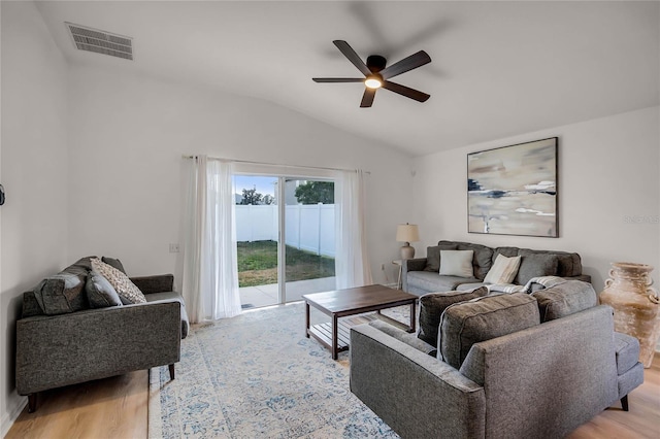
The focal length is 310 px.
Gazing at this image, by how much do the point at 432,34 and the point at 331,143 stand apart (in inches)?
104

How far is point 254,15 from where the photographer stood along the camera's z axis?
8.61 ft

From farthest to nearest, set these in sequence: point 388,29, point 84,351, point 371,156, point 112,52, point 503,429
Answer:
point 371,156 → point 112,52 → point 388,29 → point 84,351 → point 503,429

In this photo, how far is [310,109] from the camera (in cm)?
467

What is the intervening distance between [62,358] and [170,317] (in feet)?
2.26

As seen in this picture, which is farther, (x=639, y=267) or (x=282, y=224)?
(x=282, y=224)

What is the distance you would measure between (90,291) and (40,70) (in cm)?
196

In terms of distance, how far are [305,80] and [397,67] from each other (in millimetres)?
1567

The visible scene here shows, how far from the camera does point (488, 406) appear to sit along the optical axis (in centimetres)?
131

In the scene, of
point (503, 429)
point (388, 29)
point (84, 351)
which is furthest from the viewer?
point (388, 29)

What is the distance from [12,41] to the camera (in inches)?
85.0

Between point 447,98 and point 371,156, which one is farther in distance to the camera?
point 371,156

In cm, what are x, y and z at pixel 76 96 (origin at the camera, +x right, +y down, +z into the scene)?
(-285, -139, 351)

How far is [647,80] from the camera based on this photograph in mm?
2777

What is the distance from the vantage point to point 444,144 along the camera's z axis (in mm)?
5008

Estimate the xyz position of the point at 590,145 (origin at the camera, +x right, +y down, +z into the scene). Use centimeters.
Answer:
(298, -84, 357)

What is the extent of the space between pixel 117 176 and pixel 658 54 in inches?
210

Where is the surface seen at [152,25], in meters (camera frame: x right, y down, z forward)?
(-1.61, -1.75, 2.82)

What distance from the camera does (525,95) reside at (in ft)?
10.8

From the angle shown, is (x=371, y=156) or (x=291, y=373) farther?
(x=371, y=156)

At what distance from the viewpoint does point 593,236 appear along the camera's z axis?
356 cm

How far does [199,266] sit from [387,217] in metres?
3.22

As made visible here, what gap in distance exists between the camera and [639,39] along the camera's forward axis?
7.73 ft
